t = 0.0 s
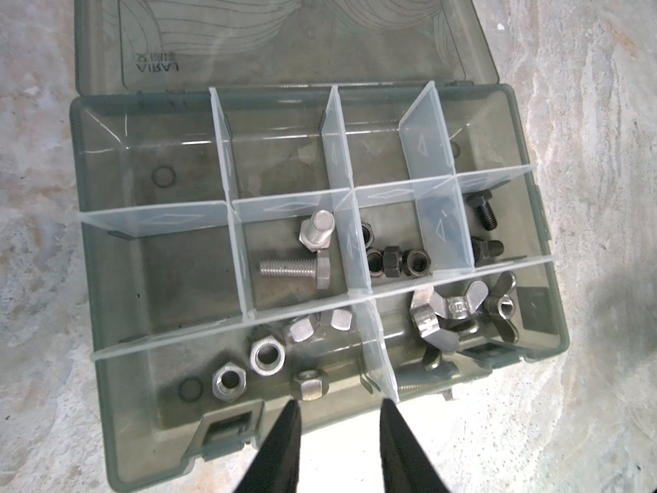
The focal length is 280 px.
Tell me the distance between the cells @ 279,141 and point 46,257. From the cells @ 279,141 to point 46,257 it is 6.8 in.
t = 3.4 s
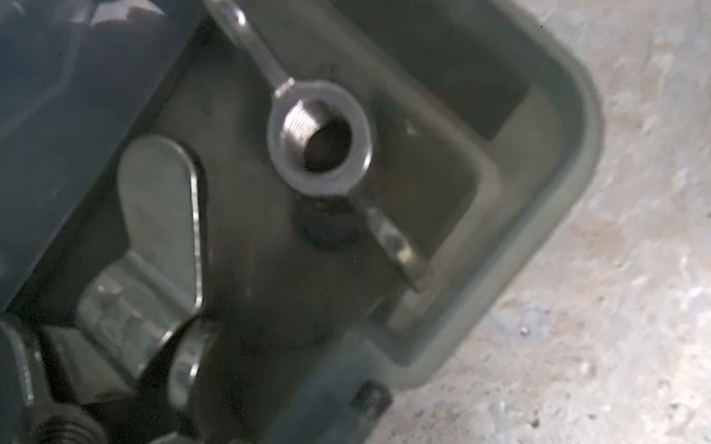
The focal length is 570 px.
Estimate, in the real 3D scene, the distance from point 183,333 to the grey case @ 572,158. Point 183,333 and the grey case @ 572,158 are 2.7 in apart.
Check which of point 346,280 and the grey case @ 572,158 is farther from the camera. Of point 346,280 and the grey case @ 572,158, the camera is farther from point 346,280.
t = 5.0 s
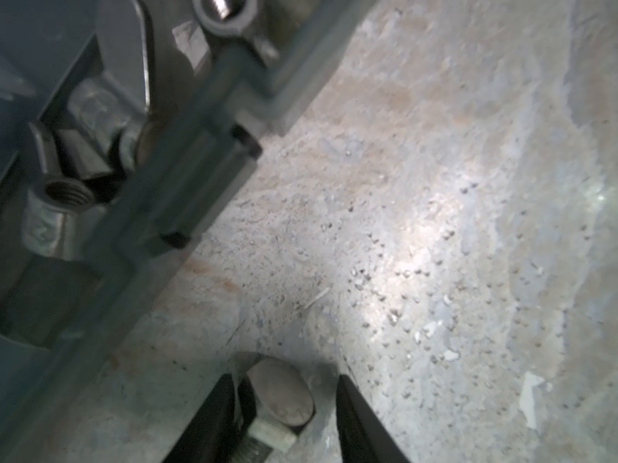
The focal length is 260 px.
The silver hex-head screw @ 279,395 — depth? The silver hex-head screw @ 279,395 appears at a camera distance of 3.2 in.
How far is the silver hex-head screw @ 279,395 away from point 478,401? The distance from the silver hex-head screw @ 279,395 to point 478,401 is 3.1 in.
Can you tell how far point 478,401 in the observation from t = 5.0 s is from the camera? The distance between the lens and point 478,401 in the observation from t = 5.0 s is 4.1 in.
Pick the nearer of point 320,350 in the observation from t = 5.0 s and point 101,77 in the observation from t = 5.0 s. Of point 320,350 in the observation from t = 5.0 s and point 101,77 in the observation from t = 5.0 s, nearest the camera position is point 101,77 in the observation from t = 5.0 s.
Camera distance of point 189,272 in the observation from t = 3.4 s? Point 189,272 in the observation from t = 3.4 s is at a depth of 3.8 in.
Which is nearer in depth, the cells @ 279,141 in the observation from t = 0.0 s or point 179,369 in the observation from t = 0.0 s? The cells @ 279,141 in the observation from t = 0.0 s and point 179,369 in the observation from t = 0.0 s differ in depth, and the closer of them is point 179,369 in the observation from t = 0.0 s.
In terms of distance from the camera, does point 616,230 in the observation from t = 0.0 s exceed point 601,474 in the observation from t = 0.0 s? Yes.
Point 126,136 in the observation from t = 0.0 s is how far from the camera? Seen from the camera, point 126,136 in the observation from t = 0.0 s lies at a depth of 7.8 in.
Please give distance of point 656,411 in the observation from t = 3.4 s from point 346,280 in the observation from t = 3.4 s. The Euclidean distance from point 656,411 in the observation from t = 3.4 s to point 346,280 in the observation from t = 3.4 s measures 2.6 in.
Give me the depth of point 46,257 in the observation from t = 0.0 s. Seen from the camera, point 46,257 in the observation from t = 0.0 s lies at a depth of 7.4 in.
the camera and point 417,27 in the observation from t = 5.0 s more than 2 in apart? Yes.
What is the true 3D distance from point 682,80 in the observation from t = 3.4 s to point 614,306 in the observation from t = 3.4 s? The actual distance between point 682,80 in the observation from t = 3.4 s and point 614,306 in the observation from t = 3.4 s is close to 1.6 in.
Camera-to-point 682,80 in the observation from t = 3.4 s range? The depth of point 682,80 in the observation from t = 3.4 s is 4.3 in.
